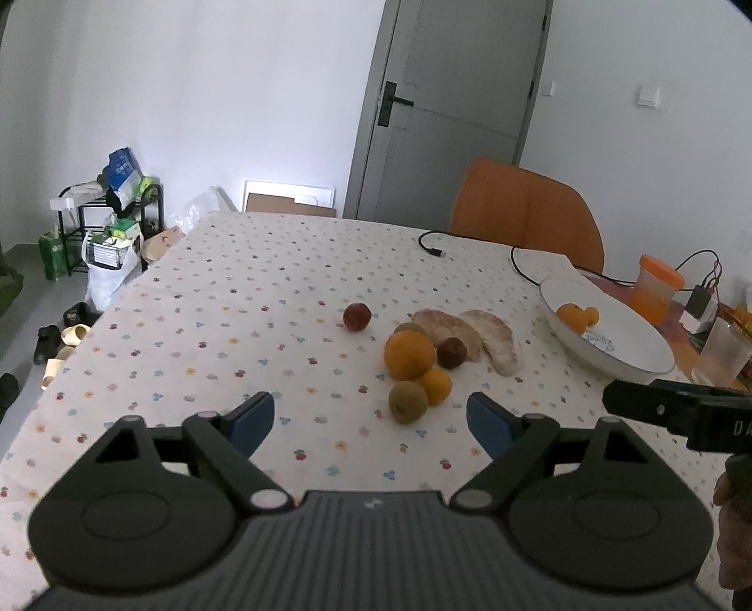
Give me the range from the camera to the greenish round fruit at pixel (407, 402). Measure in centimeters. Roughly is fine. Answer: About 22 cm.
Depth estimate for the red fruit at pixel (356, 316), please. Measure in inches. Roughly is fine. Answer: About 12 in.
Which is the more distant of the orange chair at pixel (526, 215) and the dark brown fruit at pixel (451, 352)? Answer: The orange chair.
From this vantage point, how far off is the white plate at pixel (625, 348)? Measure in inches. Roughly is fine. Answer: About 14 in.
